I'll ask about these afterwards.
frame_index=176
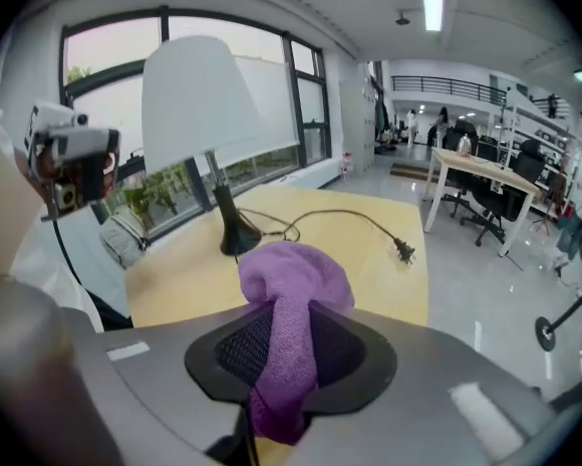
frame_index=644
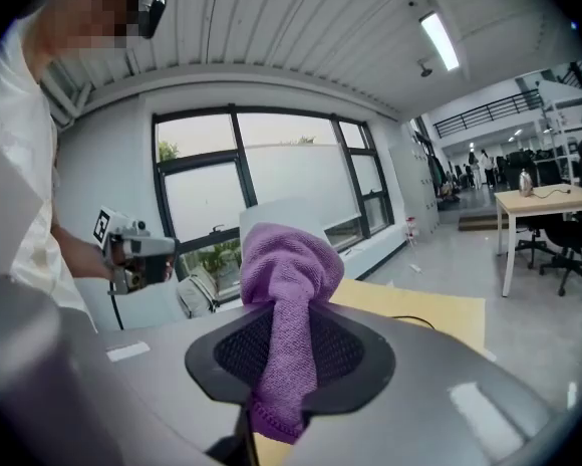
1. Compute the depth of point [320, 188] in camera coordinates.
2039 mm
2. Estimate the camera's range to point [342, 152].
2229 mm
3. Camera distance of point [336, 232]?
2213 mm
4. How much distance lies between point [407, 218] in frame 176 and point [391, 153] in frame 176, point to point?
4274 mm
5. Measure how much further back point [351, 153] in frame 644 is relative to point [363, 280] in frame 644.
359 mm
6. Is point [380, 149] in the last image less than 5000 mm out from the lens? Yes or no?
Yes
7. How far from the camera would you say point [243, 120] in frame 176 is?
162 mm
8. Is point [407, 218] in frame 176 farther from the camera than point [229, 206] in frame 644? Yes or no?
No
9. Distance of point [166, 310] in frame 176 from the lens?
210 mm
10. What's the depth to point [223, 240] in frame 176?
316 mm
